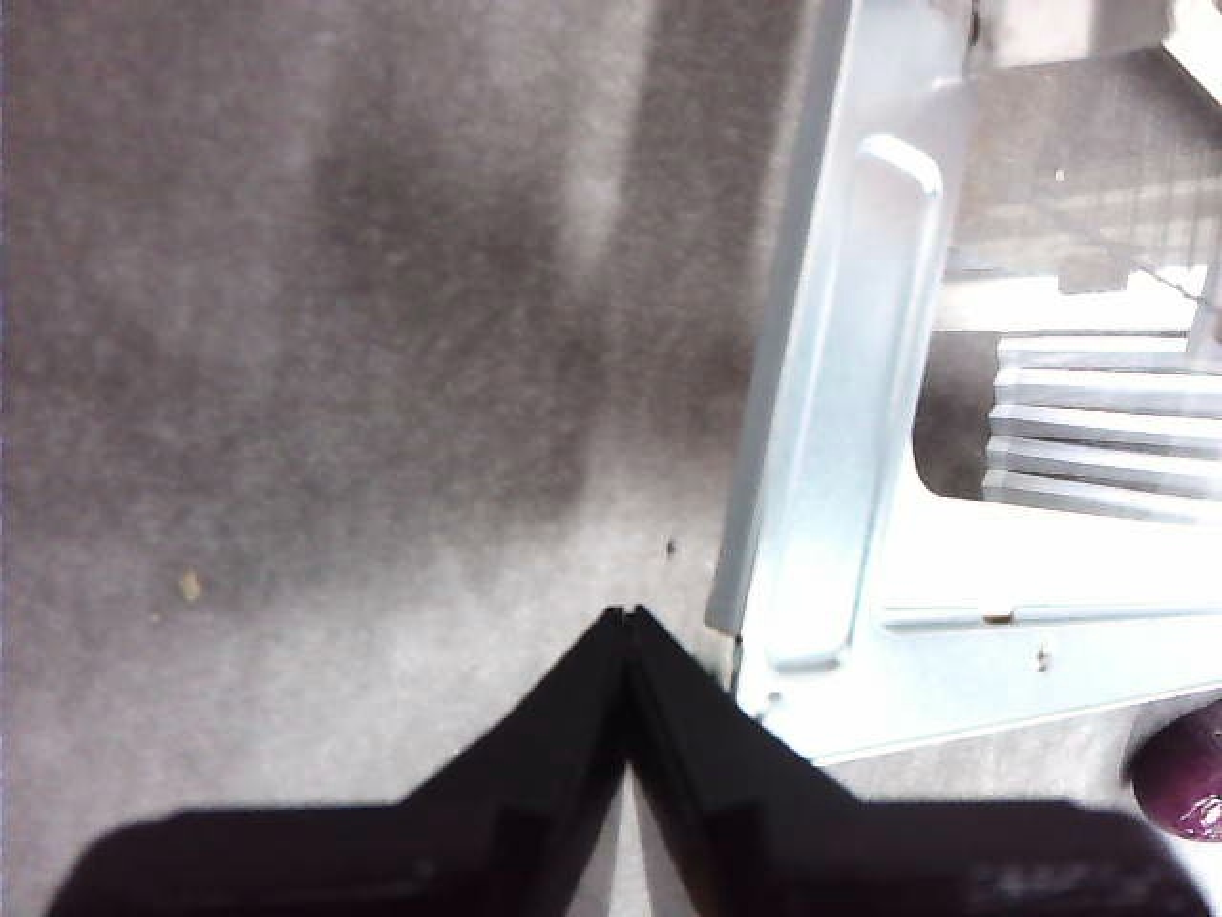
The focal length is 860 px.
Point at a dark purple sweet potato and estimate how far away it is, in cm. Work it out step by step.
Position in the image: (1184, 774)
Edge pixels: (1176, 721), (1176, 833)
Size in the image = 833 - 721 = 112 px
True size: about 4.2 cm
Depth = focal length * true size / size in the image = 860 * 4.2 / 112 = 32.2 cm
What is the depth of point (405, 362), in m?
0.13
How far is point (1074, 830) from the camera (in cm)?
5.4
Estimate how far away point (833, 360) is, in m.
0.11
